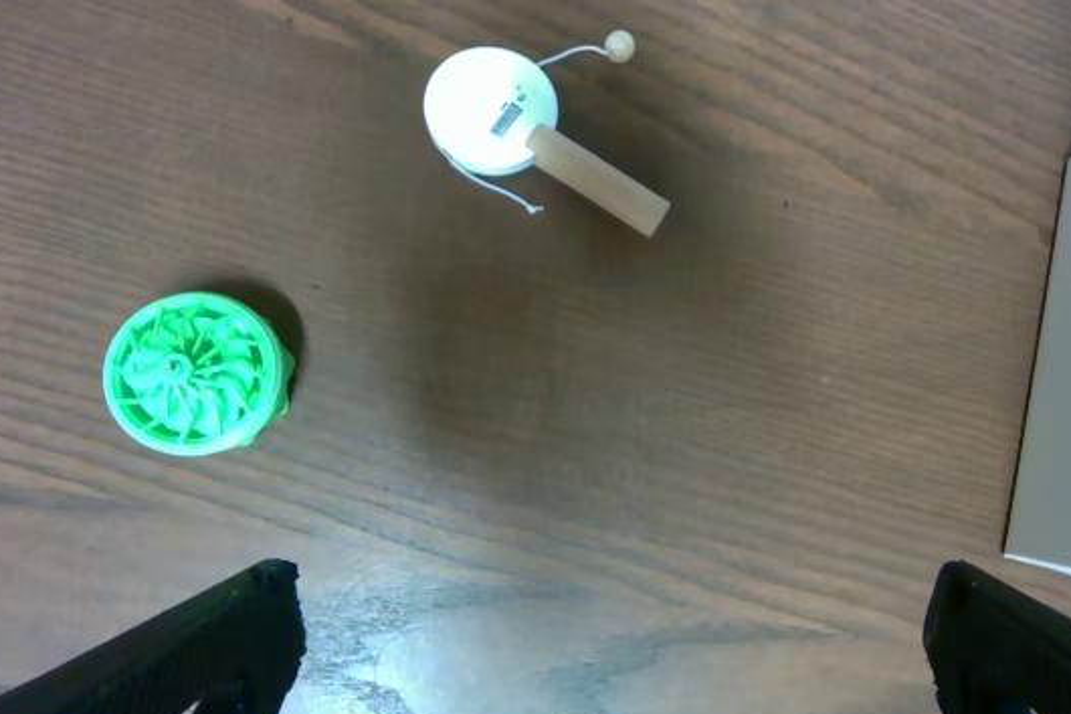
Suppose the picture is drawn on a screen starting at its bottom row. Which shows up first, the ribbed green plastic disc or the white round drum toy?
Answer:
The ribbed green plastic disc
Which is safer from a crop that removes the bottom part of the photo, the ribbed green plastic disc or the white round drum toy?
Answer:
The white round drum toy
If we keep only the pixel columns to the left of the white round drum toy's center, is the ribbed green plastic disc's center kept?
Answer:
Yes
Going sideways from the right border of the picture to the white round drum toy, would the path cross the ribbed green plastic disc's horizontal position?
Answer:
No
